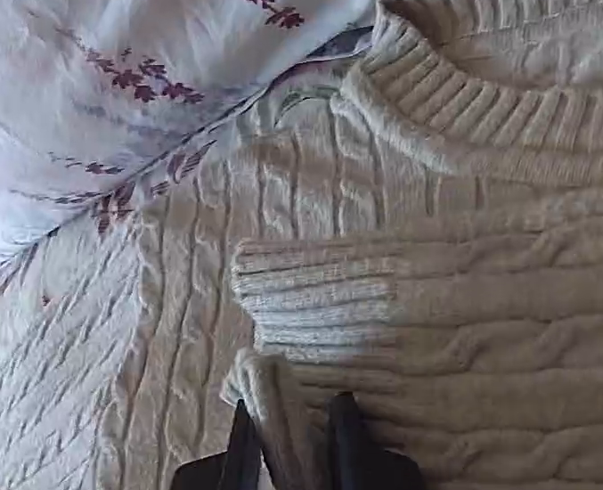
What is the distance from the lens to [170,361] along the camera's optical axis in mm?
169

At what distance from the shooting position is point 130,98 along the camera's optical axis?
0.198 meters

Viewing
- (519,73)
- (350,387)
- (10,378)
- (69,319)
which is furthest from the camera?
(10,378)

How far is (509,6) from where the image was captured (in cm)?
14.9

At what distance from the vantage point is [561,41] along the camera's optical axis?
136 millimetres

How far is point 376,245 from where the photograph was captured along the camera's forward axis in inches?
5.34

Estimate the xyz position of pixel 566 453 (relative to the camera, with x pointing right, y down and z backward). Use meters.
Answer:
(0.048, 0.037, -0.087)

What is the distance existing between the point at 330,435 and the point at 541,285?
54mm

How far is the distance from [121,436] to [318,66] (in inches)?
6.02

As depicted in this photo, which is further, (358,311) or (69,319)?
(69,319)

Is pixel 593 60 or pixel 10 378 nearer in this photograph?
pixel 593 60

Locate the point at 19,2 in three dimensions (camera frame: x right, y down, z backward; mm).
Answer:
(-93, -82, -153)

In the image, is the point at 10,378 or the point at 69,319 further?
the point at 10,378

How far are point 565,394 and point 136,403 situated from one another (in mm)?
130

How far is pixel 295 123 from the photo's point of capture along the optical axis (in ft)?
0.629

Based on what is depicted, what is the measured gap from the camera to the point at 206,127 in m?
0.229

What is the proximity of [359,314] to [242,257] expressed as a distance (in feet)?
0.138

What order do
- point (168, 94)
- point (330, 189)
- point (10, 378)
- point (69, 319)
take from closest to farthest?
point (330, 189) < point (168, 94) < point (69, 319) < point (10, 378)

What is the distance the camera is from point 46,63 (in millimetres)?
177

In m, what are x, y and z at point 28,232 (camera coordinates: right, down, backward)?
(-0.162, -0.009, -0.299)

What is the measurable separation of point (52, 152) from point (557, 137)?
196 millimetres

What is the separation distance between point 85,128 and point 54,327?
101 mm

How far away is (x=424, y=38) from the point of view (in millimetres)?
164
